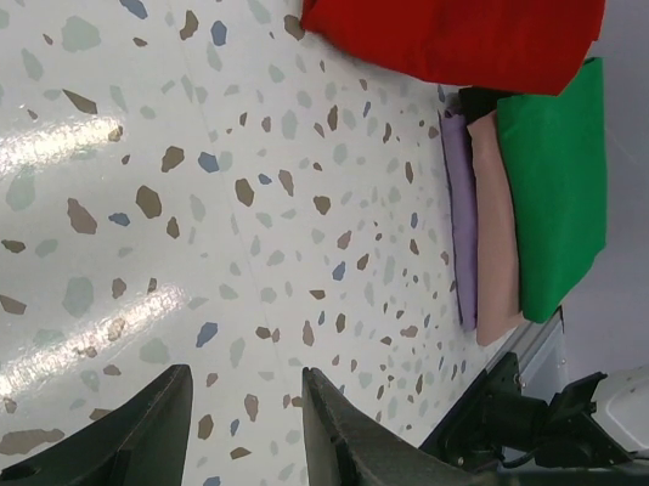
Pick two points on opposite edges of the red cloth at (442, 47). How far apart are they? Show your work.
Actual size ≈ 16.5 cm
Endpoints: (338, 47), (588, 47)
Apparent size = 588 − 338 = 250 px
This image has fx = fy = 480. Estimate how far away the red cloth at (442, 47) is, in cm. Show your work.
Depth = focal length × actual size ÷ apparent size = 480 × 16.5 ÷ 250 = 31.7 cm
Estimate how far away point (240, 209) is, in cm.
31.3
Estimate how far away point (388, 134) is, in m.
0.420
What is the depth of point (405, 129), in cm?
43.7
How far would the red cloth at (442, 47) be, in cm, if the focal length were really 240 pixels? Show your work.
Depth = focal length × actual size ÷ apparent size = 240 × 16.5 ÷ 250 = 15.8 cm
